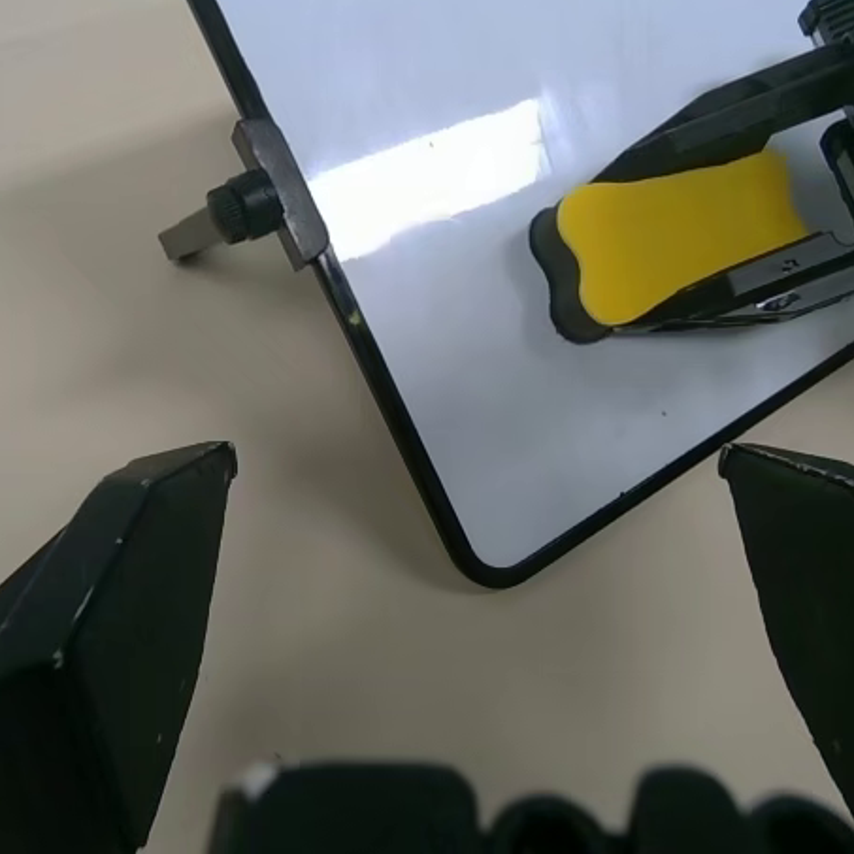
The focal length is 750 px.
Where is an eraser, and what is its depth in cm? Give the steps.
Pixel: (675, 232)
Edges: (640, 182), (691, 285)
Size in pixels = sqrt((691 - 640)**2 + (285 - 182)**2) = 115 px
Real size ~ 2.7 cm
Depth = focal length * real size / size in pixels = 750 * 2.7 / 115 = 17.6 cm
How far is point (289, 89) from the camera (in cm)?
15.7
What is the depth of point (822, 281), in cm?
16.7
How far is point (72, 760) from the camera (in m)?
0.063
